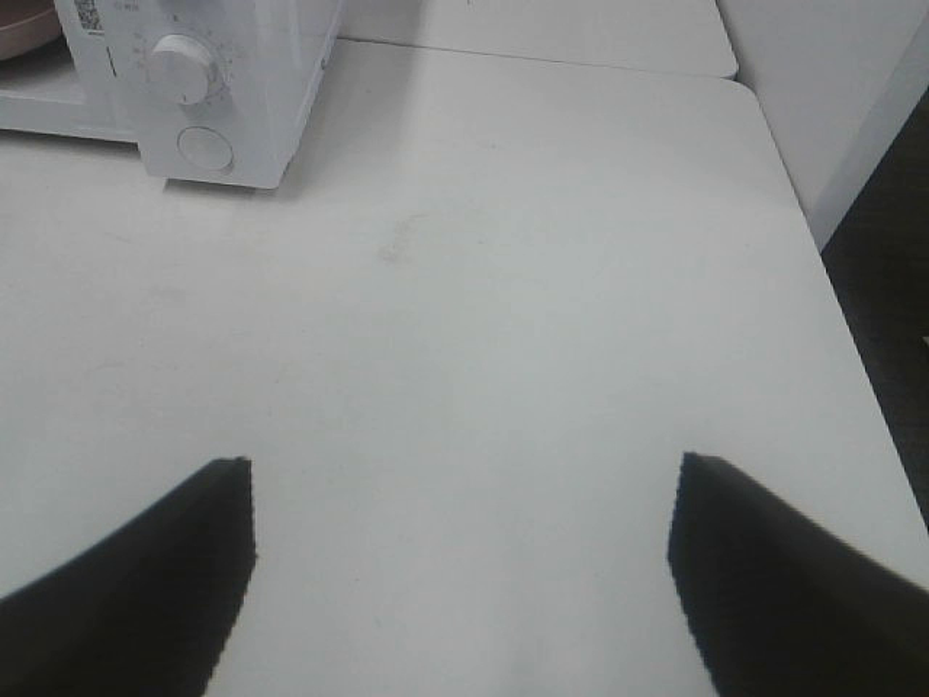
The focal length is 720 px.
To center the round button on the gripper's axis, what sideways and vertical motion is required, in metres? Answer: left 0.160 m, then up 0.008 m
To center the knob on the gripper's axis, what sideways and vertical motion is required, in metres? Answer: left 0.152 m, then up 0.060 m
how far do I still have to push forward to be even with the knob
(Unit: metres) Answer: about 0.342 m
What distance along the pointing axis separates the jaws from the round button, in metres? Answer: about 0.387 m
